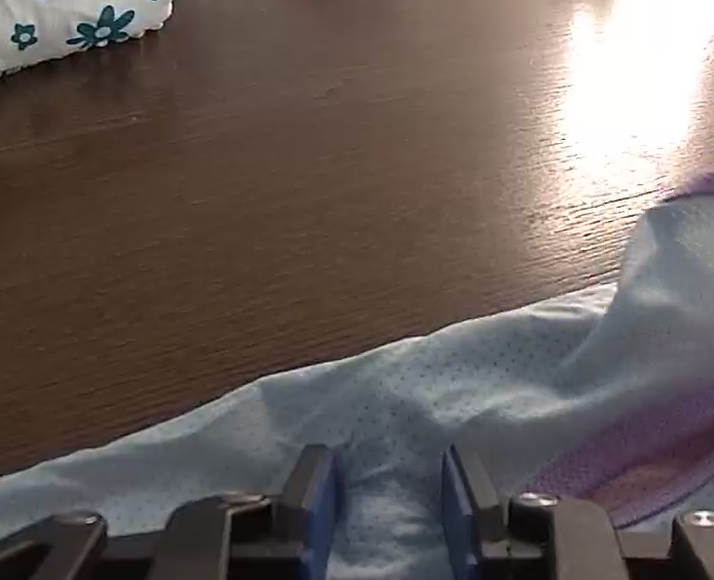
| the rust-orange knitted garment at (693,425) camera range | not visible |
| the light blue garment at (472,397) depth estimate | 172 millimeters |
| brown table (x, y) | (285,161) |
